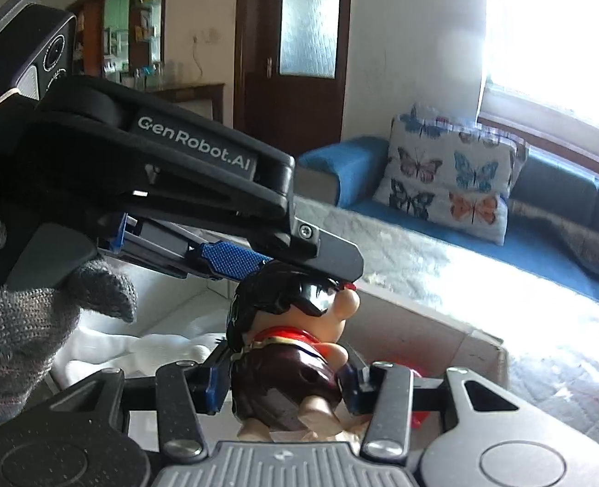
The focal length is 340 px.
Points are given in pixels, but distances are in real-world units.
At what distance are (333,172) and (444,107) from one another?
3.030 feet

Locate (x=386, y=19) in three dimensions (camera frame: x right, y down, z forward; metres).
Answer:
(0.497, -1.259, 1.574)

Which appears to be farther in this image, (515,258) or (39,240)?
(515,258)

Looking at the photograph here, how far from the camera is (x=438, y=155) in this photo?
139.4cm

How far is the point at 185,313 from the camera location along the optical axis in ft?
0.934

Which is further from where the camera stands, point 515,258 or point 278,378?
point 515,258

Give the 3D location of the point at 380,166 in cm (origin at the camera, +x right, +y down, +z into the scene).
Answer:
(37.7, -35.8, 154.1)

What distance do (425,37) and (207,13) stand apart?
1592 millimetres

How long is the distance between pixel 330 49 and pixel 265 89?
0.562 meters

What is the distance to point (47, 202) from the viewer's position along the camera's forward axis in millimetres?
93

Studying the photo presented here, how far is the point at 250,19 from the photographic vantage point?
6.664 ft

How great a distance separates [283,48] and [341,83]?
0.740 m

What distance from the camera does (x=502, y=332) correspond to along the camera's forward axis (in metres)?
0.294

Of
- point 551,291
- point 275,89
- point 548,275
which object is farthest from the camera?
point 275,89

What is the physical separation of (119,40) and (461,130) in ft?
13.996

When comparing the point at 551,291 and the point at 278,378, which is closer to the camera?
the point at 278,378

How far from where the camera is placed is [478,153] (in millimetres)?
1311

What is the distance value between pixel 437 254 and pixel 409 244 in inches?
1.61

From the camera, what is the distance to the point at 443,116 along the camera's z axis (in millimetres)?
1476

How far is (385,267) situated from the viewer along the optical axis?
388mm

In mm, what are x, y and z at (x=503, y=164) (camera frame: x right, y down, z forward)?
(886, -354, 1273)

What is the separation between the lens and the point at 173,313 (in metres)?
0.284

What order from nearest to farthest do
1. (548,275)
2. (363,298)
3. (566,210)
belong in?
(363,298)
(548,275)
(566,210)
